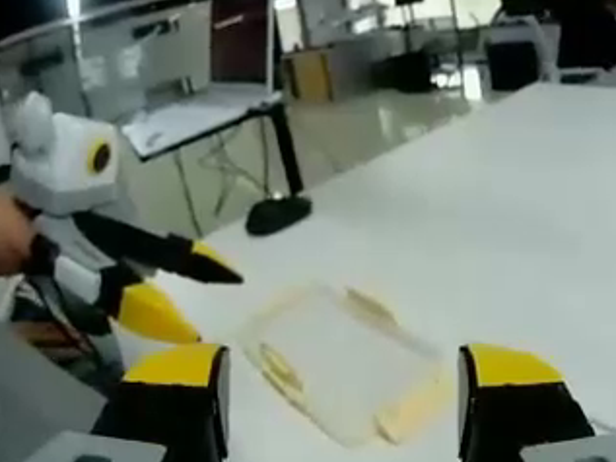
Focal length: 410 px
real distance the container located at <337, 356> to the monitor stand located at <274, 204>:
0.298 metres
the container located at <337, 356> depth estimate:
0.341 metres
the monitor stand located at <274, 204> camera distance:
0.592 metres
depth reading for the point at <601, 426>:
0.202 metres
closest between the point at <173, 22> and the point at <208, 420>:
the point at <208, 420>
the point at <2, 43> → the point at <173, 22> length:
2.705 metres
